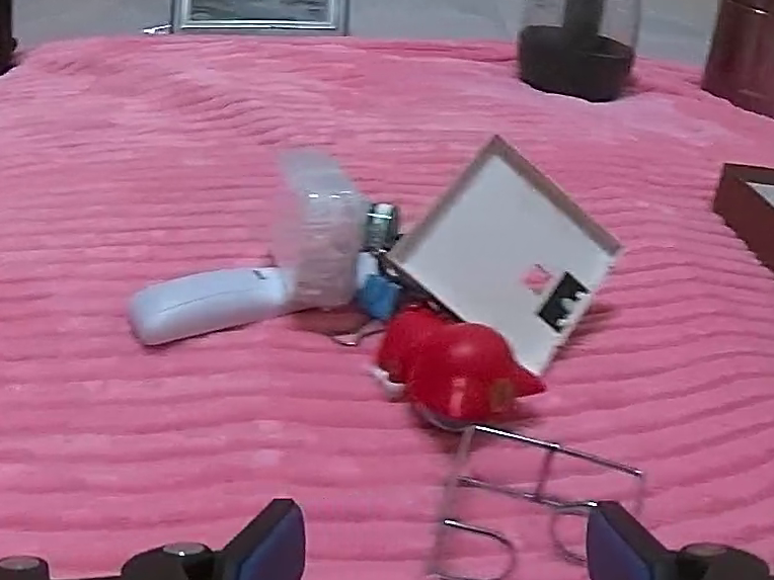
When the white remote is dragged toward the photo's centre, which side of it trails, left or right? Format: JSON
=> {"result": "left"}
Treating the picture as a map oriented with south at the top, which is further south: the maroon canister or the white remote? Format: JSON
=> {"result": "the maroon canister"}
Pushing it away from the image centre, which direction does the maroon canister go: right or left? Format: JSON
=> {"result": "right"}
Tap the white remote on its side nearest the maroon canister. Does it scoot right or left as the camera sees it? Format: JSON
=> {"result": "left"}
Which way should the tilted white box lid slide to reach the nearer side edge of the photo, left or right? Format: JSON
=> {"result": "right"}
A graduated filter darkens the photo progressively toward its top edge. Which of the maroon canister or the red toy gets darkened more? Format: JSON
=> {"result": "the maroon canister"}
